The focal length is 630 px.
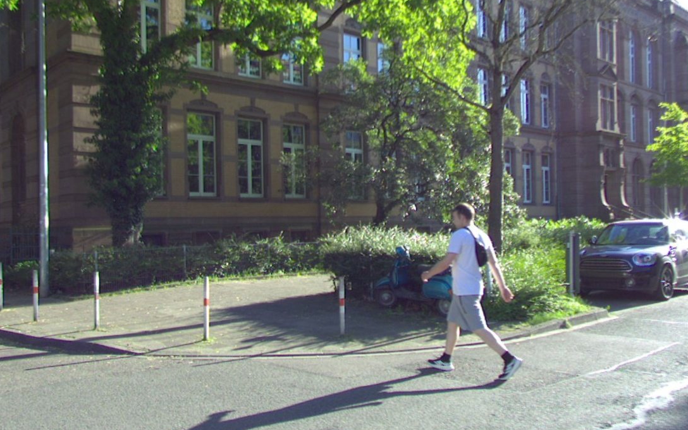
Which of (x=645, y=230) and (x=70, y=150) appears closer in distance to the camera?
(x=645, y=230)

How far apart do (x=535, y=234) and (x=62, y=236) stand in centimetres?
1375

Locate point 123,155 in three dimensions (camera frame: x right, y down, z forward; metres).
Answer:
(-5.75, -1.50, 15.96)

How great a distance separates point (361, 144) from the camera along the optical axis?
2851cm

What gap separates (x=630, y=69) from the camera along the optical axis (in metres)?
49.0

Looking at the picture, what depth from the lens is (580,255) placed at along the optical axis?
10949 millimetres

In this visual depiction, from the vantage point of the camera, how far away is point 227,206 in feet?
75.3

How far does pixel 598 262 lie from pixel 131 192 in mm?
11040

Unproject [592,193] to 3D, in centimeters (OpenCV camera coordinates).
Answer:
(1507, -127, 4041)

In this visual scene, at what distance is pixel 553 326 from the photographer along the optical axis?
30.0 ft

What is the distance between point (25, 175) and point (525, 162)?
2758 centimetres

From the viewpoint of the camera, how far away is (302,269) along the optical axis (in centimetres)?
1673

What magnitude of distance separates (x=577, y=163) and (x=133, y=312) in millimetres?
34931

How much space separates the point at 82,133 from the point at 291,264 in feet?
26.4

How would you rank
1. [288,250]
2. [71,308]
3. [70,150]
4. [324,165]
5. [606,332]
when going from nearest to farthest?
1. [606,332]
2. [71,308]
3. [288,250]
4. [70,150]
5. [324,165]

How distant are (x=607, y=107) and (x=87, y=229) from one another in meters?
34.5

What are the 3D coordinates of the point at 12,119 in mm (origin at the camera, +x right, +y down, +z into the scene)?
(-12286, -3435, 22291)

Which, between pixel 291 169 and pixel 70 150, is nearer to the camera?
pixel 70 150

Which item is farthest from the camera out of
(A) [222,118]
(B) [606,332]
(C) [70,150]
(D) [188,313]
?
(A) [222,118]

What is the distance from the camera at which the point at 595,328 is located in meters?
8.95

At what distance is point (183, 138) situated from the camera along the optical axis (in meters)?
21.7

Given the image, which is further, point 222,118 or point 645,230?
point 222,118

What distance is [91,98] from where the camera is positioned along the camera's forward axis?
15.8 m
